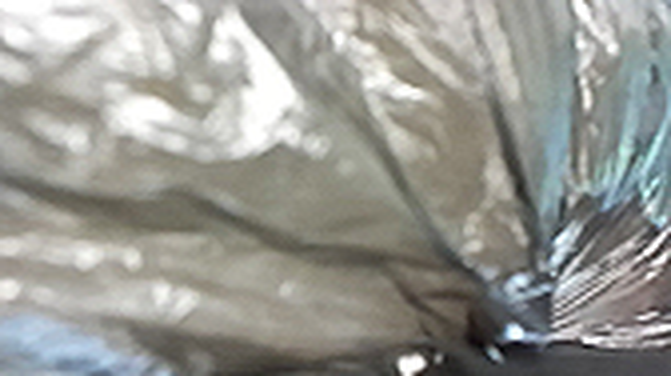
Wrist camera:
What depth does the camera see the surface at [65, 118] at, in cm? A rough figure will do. 13
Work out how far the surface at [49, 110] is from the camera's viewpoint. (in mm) 123
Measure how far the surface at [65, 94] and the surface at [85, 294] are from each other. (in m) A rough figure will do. 0.07
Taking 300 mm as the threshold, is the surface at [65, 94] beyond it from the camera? No.
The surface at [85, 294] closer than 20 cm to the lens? Yes.
